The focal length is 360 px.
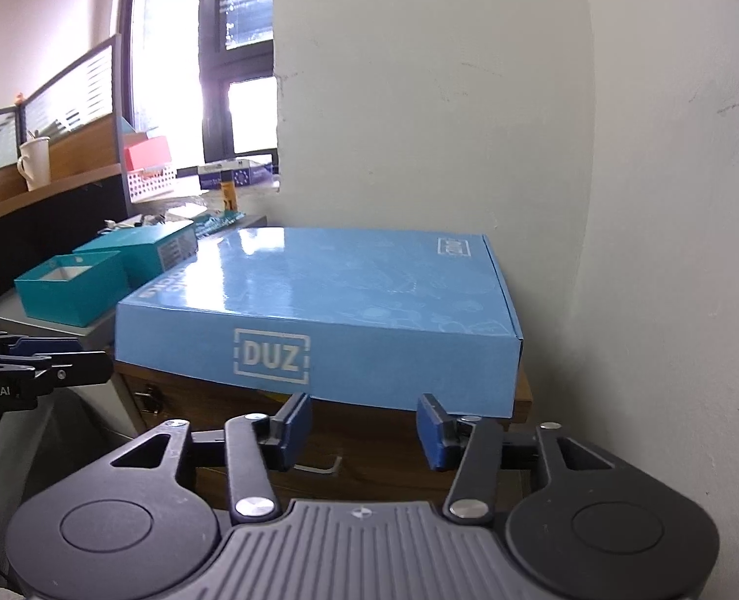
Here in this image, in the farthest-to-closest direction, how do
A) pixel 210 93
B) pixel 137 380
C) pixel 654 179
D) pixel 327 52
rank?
1. pixel 210 93
2. pixel 327 52
3. pixel 654 179
4. pixel 137 380

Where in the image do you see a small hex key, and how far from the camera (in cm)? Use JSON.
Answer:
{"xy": [320, 469], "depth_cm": 29.1}

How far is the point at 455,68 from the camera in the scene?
507mm

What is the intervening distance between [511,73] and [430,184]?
250 millimetres

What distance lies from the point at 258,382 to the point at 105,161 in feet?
2.749

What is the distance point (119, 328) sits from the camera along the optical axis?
0.831ft

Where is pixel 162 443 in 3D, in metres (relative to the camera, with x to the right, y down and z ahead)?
(-0.052, 0.035, 0.075)

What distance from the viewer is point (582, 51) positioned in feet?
1.405

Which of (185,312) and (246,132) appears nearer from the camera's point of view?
(185,312)

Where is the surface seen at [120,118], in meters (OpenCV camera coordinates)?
(-0.597, -0.449, 0.643)

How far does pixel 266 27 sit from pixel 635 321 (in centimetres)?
180.1

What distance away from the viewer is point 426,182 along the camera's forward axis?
599mm

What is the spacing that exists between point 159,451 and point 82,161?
1028mm

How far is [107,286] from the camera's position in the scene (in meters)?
0.314

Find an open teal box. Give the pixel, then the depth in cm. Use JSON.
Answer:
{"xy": [70, 295], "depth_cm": 26.4}

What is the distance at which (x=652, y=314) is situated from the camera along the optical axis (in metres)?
0.351

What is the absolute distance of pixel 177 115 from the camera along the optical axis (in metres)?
1.617

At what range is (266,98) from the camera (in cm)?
147.4

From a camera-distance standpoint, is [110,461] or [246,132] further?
[246,132]
